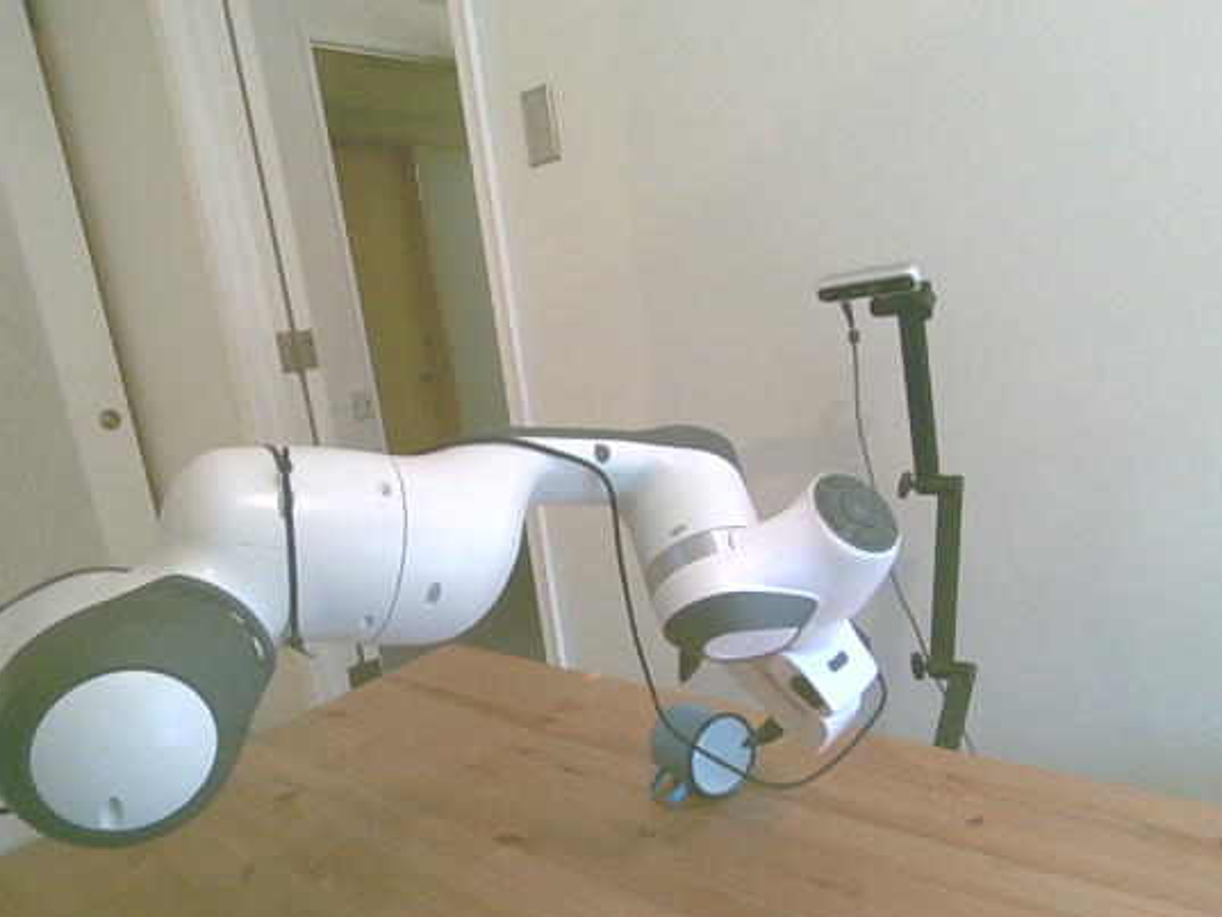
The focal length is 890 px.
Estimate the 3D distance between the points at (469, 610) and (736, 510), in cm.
23.3
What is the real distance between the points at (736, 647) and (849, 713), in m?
0.166
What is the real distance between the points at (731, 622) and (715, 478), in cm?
10.9
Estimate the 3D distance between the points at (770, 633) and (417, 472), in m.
0.277
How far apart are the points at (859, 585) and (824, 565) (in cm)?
3.8
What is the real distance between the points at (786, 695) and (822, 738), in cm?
4.6
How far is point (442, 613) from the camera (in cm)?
47.4
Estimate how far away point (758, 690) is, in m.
0.789
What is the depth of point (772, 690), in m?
0.773
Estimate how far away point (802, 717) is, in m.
0.758
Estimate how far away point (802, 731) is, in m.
0.768
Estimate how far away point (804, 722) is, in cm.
75.9
